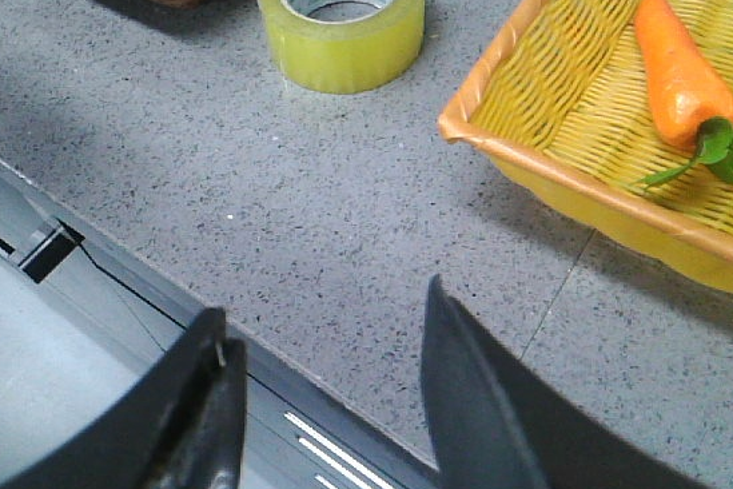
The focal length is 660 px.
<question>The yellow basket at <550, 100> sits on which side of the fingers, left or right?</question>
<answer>Right</answer>
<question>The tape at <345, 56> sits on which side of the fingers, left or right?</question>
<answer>Right</answer>
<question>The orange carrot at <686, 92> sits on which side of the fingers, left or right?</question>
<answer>Right</answer>
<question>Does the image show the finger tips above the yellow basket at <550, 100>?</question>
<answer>No</answer>
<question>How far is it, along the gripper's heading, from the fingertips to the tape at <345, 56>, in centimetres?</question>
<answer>31.2 centimetres</answer>
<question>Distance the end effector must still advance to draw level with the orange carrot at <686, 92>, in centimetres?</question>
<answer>23.8 centimetres</answer>
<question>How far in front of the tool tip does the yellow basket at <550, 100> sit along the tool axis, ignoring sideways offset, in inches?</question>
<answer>10.5 inches</answer>
